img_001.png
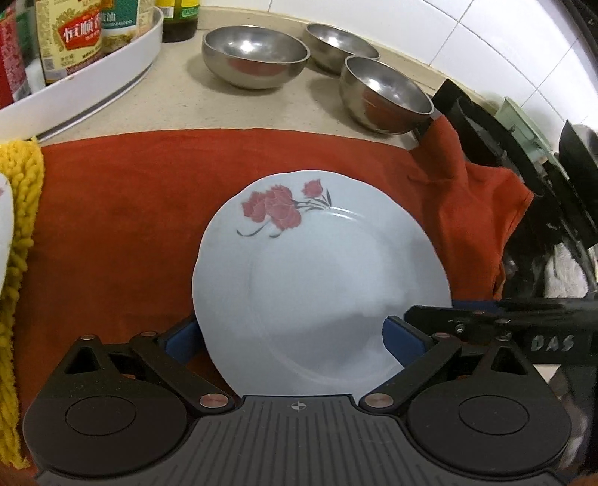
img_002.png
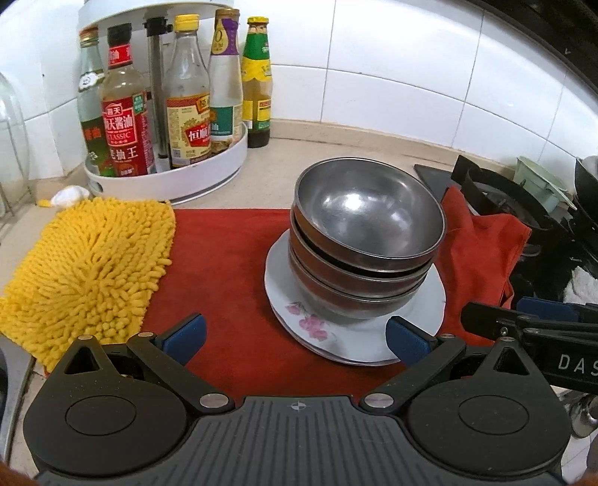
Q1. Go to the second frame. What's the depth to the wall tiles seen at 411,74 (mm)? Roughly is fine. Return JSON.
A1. {"result_mm": 498}

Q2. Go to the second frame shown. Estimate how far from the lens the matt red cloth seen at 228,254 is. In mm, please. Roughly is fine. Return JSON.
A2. {"result_mm": 277}

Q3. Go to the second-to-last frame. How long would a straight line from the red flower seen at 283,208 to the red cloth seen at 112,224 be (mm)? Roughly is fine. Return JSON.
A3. {"result_mm": 117}

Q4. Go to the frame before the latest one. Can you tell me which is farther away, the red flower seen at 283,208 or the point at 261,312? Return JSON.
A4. {"result": "red flower seen at 283,208"}

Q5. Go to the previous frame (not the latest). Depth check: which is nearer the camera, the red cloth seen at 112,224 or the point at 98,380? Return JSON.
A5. {"result": "point at 98,380"}

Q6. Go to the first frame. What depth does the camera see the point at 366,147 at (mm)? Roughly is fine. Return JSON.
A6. {"result_mm": 260}

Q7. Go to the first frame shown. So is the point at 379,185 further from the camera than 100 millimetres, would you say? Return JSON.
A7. {"result": true}

